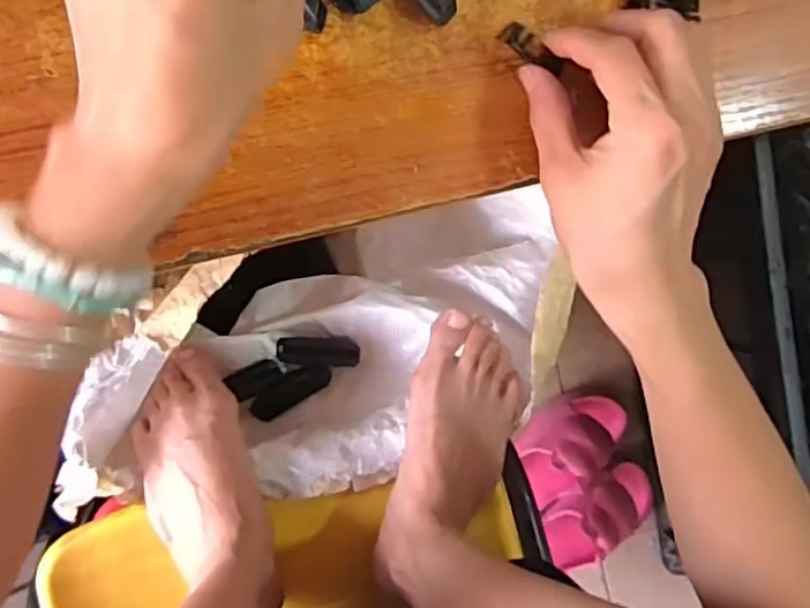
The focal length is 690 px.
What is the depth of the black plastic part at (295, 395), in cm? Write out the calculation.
Edge pixels: (250, 415), (325, 366)
True size ≈ 7.7 cm
Apparent size = √((325 - 250)² + (415 - 366)²) = 90 px
Distance from the camera = focal length · true size / apparent size = 690 · 7.7 / 90 = 59.0 cm
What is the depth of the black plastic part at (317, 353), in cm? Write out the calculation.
Edge pixels: (275, 350), (360, 353)
True size ≈ 7.2 cm
Apparent size = √((360 - 275)² + (353 - 350)²) = 85 px
Distance from the camera = focal length · true size / apparent size = 690 · 7.2 / 85 = 58.4 cm
